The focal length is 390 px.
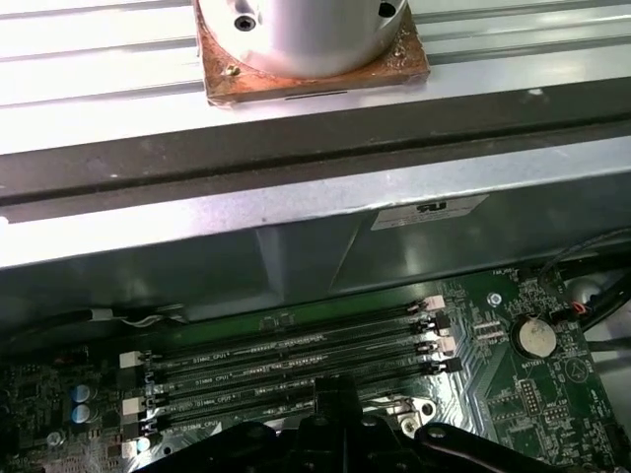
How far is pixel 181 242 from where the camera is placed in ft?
0.206

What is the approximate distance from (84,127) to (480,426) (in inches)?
11.58

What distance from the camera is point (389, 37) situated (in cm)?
27.0

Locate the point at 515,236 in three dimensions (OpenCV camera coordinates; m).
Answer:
(0.081, -0.002, 0.155)

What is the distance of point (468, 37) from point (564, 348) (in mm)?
231

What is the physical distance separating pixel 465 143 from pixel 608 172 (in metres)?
0.026

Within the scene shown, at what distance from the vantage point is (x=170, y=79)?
27.1 centimetres

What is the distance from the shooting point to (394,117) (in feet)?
0.221

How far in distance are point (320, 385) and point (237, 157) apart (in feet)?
0.335

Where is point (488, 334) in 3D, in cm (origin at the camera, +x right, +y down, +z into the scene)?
(9.3, 5.0, 20.8)

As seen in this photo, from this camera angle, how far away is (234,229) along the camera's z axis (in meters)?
0.061

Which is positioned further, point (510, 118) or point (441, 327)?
point (441, 327)

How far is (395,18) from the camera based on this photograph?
26.0cm

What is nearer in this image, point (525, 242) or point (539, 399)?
point (525, 242)

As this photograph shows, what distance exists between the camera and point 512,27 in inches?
11.90

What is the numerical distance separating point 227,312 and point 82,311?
6.5 centimetres

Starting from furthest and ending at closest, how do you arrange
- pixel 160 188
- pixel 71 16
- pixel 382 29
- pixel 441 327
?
pixel 71 16
pixel 382 29
pixel 441 327
pixel 160 188

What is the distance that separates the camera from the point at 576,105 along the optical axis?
7.1 cm

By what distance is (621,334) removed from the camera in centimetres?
22.9

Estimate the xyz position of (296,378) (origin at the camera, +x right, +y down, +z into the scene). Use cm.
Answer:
(-0.9, 6.9, 19.3)

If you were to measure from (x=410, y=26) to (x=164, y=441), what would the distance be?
30.6cm

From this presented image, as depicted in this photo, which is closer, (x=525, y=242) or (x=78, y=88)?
(x=525, y=242)

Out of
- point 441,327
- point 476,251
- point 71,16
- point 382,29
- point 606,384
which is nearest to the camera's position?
point 476,251
